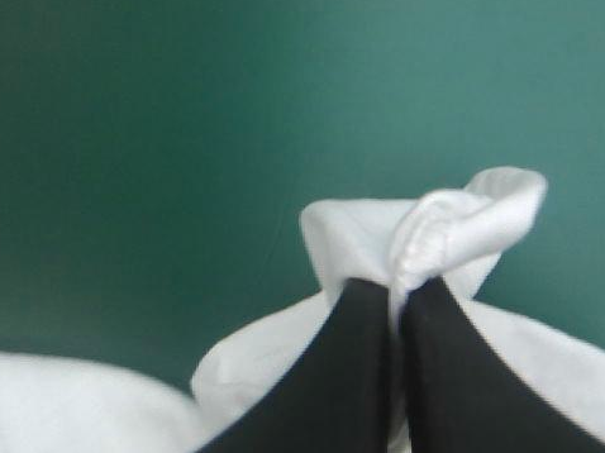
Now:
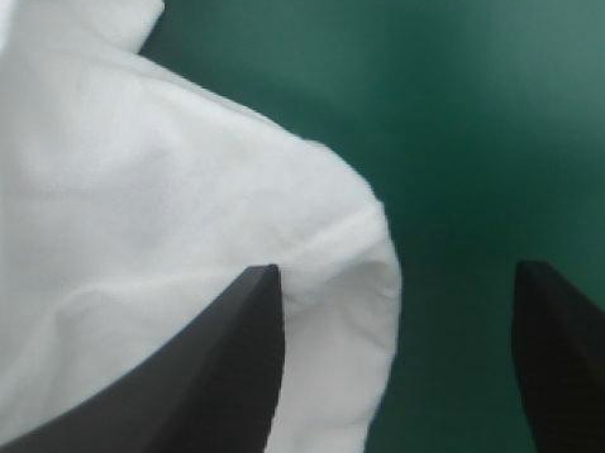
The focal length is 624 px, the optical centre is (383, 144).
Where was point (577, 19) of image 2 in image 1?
out of view
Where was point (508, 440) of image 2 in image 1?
out of view
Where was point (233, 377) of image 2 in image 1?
on the gripper
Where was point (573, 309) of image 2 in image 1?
on the gripper
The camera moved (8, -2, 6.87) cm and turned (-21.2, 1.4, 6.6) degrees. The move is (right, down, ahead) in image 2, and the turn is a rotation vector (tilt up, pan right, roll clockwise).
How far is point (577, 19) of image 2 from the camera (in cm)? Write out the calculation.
Same point in image 1: out of view, so can't triangulate
Depth ≈ 12.9 cm
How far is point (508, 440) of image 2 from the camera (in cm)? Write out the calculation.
Same point in image 1: out of view, so can't triangulate
Depth ≈ 15.4 cm
